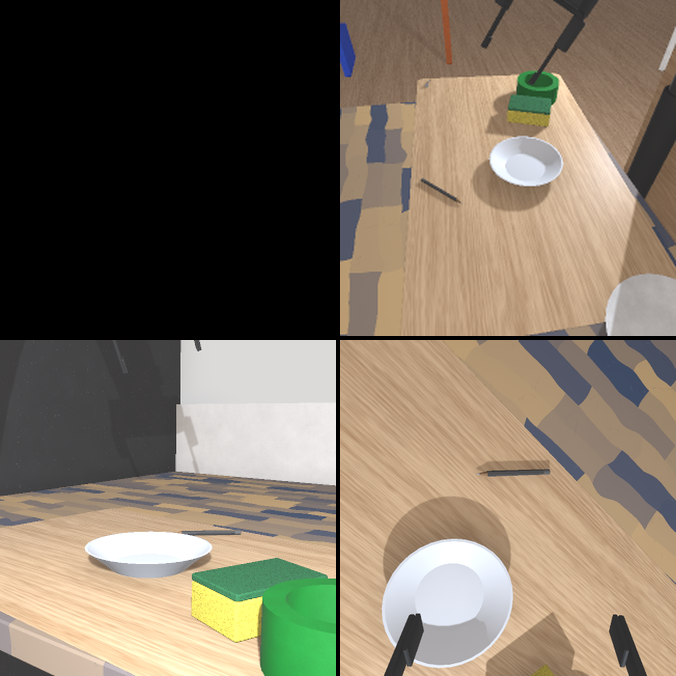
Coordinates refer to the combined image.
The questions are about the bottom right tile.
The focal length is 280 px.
Operator: The pencil sideways from the fingers: how far in millimeters? Roughly is fine.
Robot: Left 5 mm
Operator: How far does the hand need to go straight ahead to be even with the plate in millimeters? Roughly is fine.
Robot: 158 mm
Operator: The pencil — how far ahead of the fingertips along the approach axis in millimeters? Roughly is fine.
Robot: 252 mm
Operator: do i go right to grab the plate?
Robot: No
